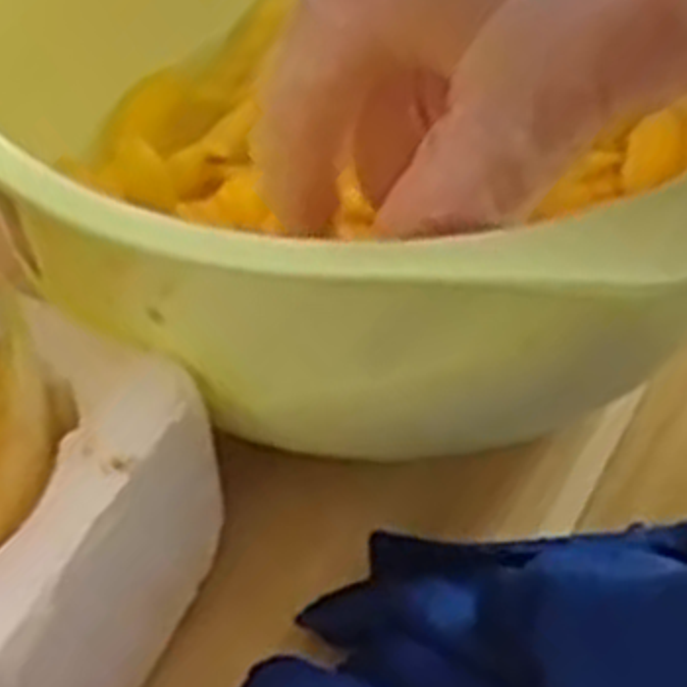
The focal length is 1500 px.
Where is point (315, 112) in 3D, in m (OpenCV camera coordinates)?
(-0.006, -0.051, 0.338)

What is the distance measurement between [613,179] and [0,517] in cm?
20.4

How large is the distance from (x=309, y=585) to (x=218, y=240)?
4.91 inches

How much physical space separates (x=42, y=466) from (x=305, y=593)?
0.310 feet

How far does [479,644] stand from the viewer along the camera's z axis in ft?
1.209

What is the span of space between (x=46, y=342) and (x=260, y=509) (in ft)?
0.253

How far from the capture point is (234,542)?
0.397 metres

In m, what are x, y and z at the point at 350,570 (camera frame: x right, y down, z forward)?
(0.002, 0.062, 0.407)

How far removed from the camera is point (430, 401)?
1.189ft

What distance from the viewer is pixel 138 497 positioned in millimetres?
340

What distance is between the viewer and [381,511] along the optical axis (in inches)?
16.51

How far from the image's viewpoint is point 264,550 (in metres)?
0.401

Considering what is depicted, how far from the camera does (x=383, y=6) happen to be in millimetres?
308

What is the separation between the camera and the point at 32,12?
0.474 m

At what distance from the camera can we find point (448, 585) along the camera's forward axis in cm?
38.0

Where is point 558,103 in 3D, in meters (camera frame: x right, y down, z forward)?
(0.041, -0.046, 0.294)

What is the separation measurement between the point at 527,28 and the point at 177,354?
12.0cm
